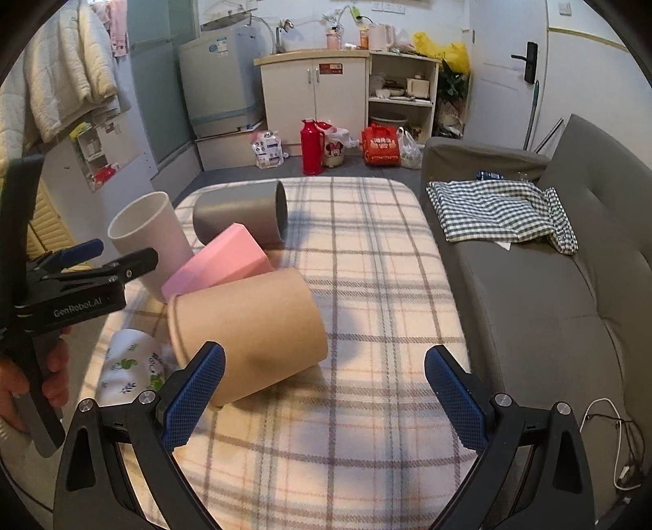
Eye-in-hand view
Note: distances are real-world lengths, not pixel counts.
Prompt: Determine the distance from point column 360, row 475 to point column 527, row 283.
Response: Straight line: 59.1 cm.

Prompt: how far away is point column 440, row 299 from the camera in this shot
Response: The depth is 22.6 cm.

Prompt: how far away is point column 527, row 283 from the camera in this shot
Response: Maybe 47.2 cm.

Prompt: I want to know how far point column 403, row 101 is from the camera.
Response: Its depth is about 135.8 cm.

